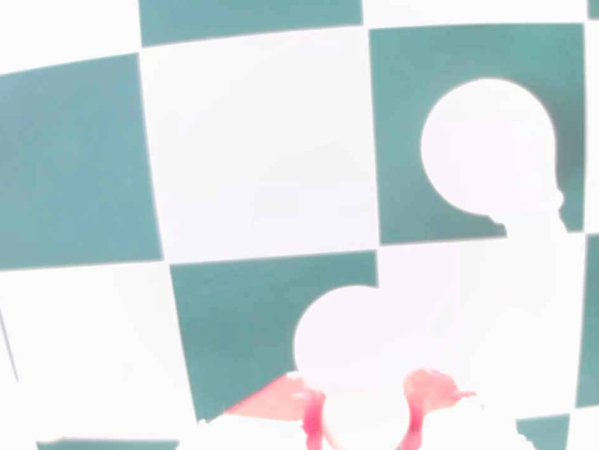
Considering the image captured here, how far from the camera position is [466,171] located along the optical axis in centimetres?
12.3

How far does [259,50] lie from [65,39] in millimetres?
34

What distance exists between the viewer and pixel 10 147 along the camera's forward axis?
0.131m

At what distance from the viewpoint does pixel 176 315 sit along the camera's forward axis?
0.141 meters

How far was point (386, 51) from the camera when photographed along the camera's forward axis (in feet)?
0.404

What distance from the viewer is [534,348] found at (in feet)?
0.457

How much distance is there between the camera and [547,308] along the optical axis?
0.448 ft

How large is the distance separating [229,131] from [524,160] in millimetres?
49

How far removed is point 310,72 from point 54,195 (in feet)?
0.166

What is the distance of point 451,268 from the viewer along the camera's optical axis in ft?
0.443

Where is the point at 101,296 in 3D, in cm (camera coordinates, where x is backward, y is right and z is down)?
(-14.0, -3.7, 1.3)

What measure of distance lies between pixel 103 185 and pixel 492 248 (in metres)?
0.069

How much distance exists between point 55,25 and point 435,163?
0.069m

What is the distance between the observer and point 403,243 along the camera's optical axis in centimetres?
13.4

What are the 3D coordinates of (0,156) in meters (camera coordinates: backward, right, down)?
(-0.132, -0.055, -0.013)

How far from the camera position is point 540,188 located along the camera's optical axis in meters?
0.125

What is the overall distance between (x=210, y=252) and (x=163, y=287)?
1.2 centimetres

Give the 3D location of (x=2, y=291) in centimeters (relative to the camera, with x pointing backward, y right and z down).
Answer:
(-14.1, -5.8, 1.3)
